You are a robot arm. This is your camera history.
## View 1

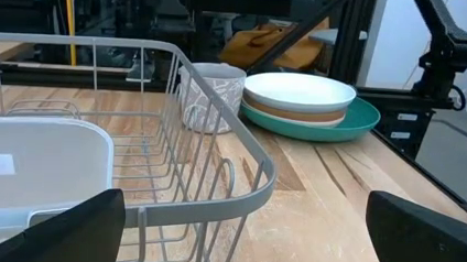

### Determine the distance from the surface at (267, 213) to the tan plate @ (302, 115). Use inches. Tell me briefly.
About 9.2 inches.

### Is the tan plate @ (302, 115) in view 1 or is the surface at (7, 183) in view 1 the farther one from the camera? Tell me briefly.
The tan plate @ (302, 115) in view 1, I'd say.

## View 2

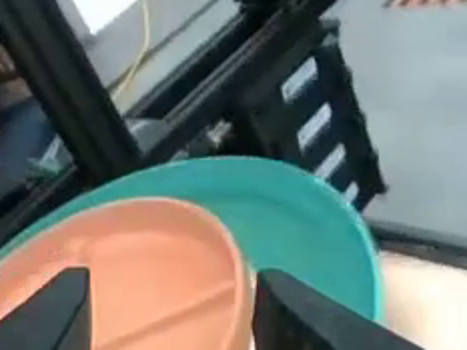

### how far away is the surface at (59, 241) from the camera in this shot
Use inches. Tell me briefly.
About 13.2 inches.

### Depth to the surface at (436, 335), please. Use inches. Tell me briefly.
Depth: 11.0 inches.

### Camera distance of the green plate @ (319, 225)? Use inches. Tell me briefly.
I'd say 12.1 inches.

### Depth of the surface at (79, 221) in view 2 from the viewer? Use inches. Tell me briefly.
13.2 inches.

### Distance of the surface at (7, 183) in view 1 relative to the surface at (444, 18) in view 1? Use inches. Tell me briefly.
I'd say 33.3 inches.

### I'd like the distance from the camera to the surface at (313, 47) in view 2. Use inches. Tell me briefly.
I'd estimate 22.1 inches.

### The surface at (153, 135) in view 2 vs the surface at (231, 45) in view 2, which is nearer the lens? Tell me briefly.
The surface at (153, 135) in view 2.

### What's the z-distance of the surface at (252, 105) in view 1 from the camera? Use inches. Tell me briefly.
Looks like 23.4 inches.

